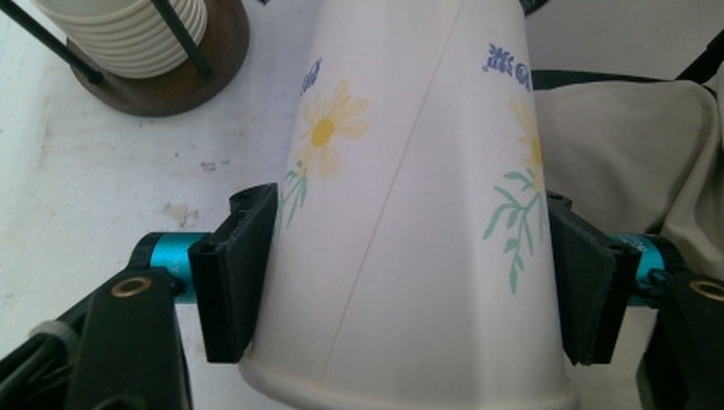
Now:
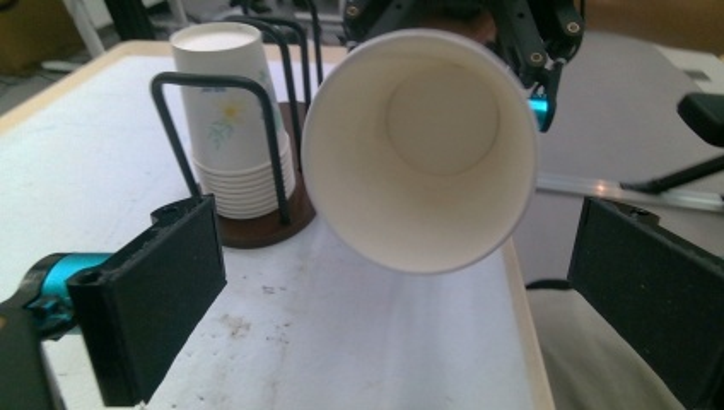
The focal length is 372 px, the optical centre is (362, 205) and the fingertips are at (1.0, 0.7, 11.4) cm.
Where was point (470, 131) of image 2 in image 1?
out of view
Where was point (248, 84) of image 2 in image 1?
out of view
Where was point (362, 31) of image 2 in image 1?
out of view
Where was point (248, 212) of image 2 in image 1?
[152, 68]
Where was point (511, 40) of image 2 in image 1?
out of view
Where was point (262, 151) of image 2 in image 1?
out of view
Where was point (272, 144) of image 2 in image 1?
out of view
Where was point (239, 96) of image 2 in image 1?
out of view
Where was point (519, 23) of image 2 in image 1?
out of view
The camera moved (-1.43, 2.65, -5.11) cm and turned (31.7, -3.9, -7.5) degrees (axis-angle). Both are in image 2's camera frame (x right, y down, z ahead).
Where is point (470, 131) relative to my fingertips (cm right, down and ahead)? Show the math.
Same point in image 1: out of view, so can't triangulate
Depth ≈ 16.5 cm
Right of the camera = (x − centre x) × depth ÷ focal length = (470 − 362) × 16.5 ÷ 372 = 4.8 cm
Down from the camera = (y − centre y) × depth ÷ focal length = (131 − 205) × 16.5 ÷ 372 = -3.3 cm
Offset = (right, down, depth) − fingertips = (4.8, -3.3, 16.5) − (1.0, 0.7, 11.4) = (3.8, -4.0, 5.1) cm
Between the fingers? no
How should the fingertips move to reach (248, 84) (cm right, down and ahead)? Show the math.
Same point in image 1: out of view, so can't triangulate
Depth ≈ 20.2 cm
Right of the camera = (x − centre x) × depth ÷ focal length = (248 − 362) × 20.2 ÷ 372 = -6.2 cm
Down from the camera = (y − centre y) × depth ÷ focal length = (84 − 205) × 20.2 ÷ 372 = -6.6 cm
Offset = (right, down, depth) − fingertips = (-6.2, -6.6, 20.2) − (1.0, 0.7, 11.4) = (-7.2, -7.3, 8.8) cm
Between the fingers? no
